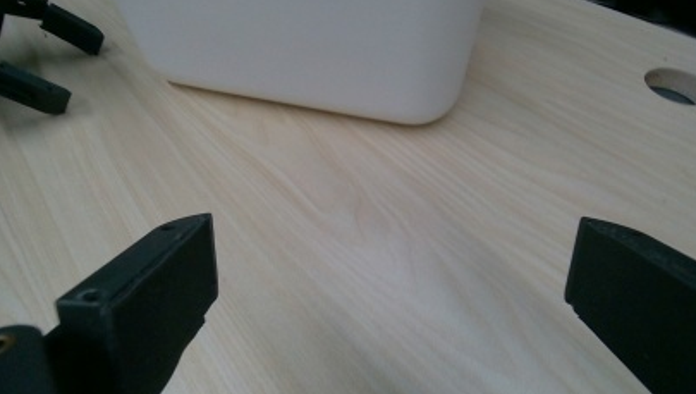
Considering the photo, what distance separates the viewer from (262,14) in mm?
218

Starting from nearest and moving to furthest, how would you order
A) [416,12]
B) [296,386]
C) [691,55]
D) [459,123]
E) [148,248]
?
[148,248] → [296,386] → [416,12] → [459,123] → [691,55]

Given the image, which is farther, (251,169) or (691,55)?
(691,55)

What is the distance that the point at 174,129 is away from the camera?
0.891 ft

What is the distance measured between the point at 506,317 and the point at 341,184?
0.389ft

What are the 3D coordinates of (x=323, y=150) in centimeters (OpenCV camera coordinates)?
(-1.6, -3.1, 25.4)

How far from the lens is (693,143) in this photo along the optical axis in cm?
25.1

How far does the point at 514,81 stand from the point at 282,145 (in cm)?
19.2

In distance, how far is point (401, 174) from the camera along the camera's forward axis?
0.239 m

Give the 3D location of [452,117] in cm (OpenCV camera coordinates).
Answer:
(7.7, -5.8, 27.2)

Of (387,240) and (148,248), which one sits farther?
(387,240)

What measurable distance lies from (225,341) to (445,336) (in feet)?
0.345

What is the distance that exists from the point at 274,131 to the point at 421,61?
0.113 metres

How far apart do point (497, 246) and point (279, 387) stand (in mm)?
134

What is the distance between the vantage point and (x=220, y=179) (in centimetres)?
24.0

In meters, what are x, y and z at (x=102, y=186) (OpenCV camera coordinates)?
(-0.157, -0.007, 0.240)

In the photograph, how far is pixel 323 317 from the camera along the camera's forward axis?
0.184 meters

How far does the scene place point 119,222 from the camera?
222mm

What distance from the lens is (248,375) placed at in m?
0.169

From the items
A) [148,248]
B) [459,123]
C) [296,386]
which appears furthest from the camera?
[459,123]

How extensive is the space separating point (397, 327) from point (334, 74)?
15.3cm

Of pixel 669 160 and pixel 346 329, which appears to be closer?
pixel 346 329

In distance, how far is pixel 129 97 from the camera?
0.976ft
